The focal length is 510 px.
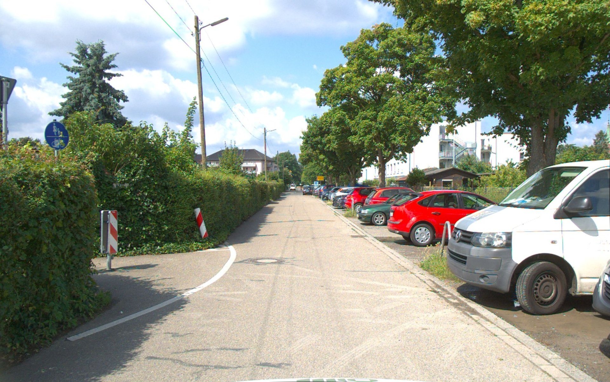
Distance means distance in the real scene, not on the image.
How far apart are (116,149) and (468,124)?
25.9ft

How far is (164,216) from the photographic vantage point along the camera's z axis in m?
12.1

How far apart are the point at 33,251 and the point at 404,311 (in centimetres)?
428

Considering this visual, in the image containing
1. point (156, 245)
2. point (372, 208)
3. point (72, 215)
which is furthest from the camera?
point (372, 208)

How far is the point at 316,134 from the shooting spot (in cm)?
3989

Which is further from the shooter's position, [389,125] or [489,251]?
[389,125]

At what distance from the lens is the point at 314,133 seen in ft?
134

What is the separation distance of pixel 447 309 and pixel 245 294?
280 cm

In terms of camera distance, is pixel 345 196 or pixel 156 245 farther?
pixel 345 196

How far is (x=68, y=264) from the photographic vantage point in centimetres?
560

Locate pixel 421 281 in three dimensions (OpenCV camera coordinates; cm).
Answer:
(186, 149, 857)

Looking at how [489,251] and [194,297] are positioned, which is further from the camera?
[194,297]

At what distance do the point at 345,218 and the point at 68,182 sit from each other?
20.3m

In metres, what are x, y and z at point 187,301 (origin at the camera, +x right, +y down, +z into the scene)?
(-1.64, 1.45, 6.88)

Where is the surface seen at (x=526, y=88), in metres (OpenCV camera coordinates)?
(3.70, -1.62, 8.78)

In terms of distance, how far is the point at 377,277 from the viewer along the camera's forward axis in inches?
349

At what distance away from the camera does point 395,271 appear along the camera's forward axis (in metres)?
9.67

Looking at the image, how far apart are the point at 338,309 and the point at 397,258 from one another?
5.04m

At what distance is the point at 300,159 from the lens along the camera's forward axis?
7231 cm

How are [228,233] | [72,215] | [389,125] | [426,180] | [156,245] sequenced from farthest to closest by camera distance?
[426,180]
[389,125]
[228,233]
[156,245]
[72,215]

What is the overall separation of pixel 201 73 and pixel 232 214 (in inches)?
206

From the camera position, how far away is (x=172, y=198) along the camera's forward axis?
12.3 metres

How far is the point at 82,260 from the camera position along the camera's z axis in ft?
19.5
